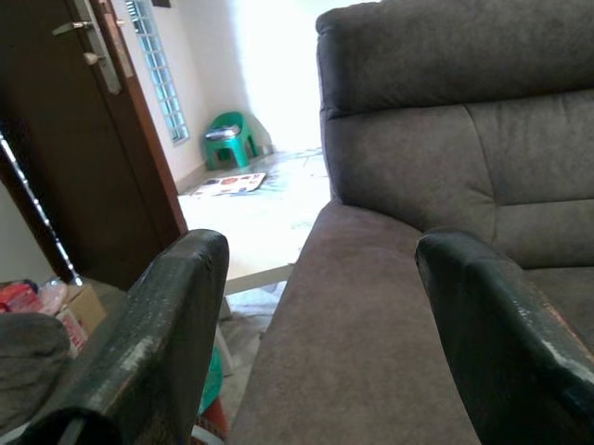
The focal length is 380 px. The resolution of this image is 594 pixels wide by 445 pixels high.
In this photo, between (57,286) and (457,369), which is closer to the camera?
(457,369)

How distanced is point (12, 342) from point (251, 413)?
1.420ft

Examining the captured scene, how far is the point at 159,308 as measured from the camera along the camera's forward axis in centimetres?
6.2

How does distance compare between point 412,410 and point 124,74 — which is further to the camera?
point 124,74

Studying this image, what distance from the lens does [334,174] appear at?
2.613 feet

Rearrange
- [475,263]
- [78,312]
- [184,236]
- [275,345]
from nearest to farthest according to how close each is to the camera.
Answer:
[475,263]
[184,236]
[275,345]
[78,312]

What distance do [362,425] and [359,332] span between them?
11.6 centimetres

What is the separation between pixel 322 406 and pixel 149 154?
100.3cm

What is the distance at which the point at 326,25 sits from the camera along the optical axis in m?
0.751

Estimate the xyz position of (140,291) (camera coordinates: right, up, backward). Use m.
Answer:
(-0.028, -0.013, -0.066)

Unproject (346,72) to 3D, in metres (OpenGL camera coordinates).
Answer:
(0.091, 0.285, -0.737)

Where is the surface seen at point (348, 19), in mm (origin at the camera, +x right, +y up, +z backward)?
(92, 380, -720)

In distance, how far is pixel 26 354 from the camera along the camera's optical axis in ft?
1.835

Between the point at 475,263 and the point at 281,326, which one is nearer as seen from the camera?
the point at 475,263

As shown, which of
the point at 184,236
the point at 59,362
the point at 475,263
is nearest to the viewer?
the point at 475,263

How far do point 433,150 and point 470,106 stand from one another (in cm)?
10.8

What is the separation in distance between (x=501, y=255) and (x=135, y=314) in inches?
2.78

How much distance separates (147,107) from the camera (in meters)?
1.125

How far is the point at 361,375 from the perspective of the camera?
0.382m

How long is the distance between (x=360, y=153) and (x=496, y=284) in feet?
2.284

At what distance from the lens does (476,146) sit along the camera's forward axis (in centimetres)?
69.3

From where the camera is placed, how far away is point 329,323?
456 mm

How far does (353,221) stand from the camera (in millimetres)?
730
